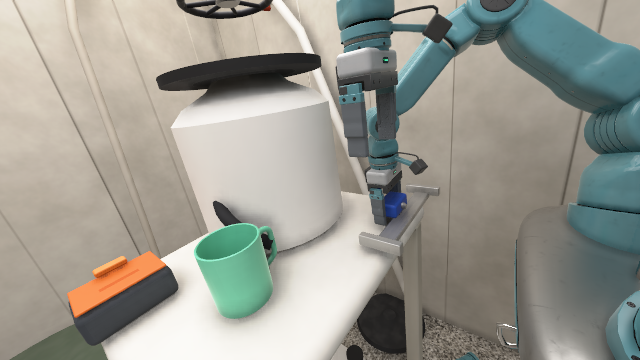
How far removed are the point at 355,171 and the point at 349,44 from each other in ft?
2.536

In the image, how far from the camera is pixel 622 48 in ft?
1.210

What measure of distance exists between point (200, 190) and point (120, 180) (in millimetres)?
908

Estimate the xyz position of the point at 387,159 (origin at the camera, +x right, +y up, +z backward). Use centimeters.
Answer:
(14.8, 4.5, -52.7)

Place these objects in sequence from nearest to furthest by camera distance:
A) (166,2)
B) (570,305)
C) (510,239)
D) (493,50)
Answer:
(570,305), (493,50), (510,239), (166,2)

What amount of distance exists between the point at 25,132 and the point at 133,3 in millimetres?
705

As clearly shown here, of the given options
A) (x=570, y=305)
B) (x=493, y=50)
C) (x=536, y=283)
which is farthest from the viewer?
(x=493, y=50)

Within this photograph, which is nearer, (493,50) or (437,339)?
(493,50)

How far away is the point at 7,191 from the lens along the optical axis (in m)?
0.874

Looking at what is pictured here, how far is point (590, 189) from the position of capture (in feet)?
1.348

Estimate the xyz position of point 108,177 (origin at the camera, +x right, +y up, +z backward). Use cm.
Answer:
(-96.0, 1.1, -108.9)

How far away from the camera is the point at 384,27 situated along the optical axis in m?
0.295

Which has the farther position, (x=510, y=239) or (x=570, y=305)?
(x=510, y=239)

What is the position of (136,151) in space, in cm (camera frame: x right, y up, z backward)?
(-88.7, 13.8, -116.1)

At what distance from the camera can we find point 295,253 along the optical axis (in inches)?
20.88

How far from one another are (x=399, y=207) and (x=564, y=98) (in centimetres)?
36.2

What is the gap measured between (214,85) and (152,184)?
973mm

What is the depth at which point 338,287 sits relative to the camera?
421mm

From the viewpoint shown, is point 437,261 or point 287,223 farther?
point 437,261

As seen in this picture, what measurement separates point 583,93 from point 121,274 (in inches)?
34.07

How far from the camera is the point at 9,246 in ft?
2.920

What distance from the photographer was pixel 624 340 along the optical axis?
231mm

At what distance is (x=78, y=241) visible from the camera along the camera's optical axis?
40.68 inches
